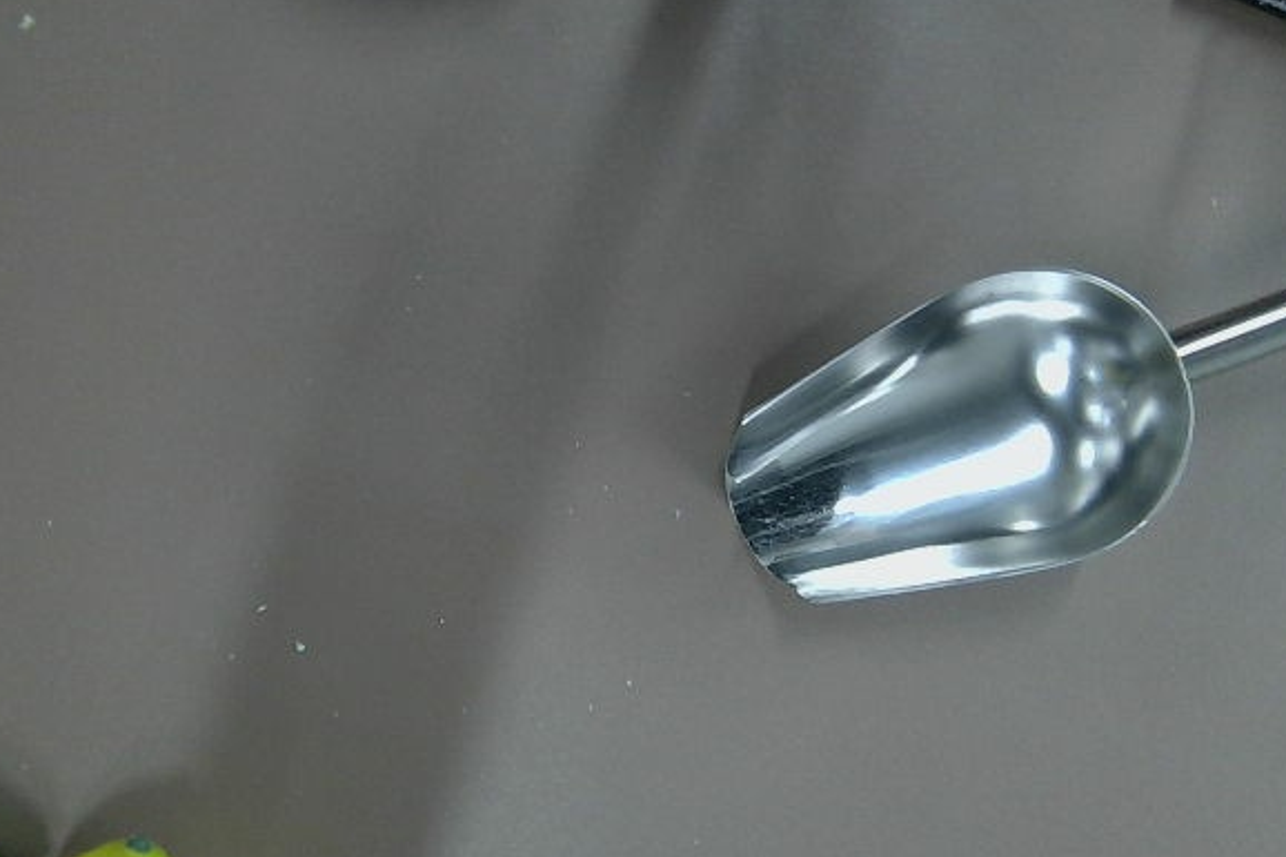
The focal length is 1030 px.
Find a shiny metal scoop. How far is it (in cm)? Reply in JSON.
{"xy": [964, 437], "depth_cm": 35.0}
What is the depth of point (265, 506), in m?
0.368
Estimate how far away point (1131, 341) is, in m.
0.333
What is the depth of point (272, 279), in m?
0.369
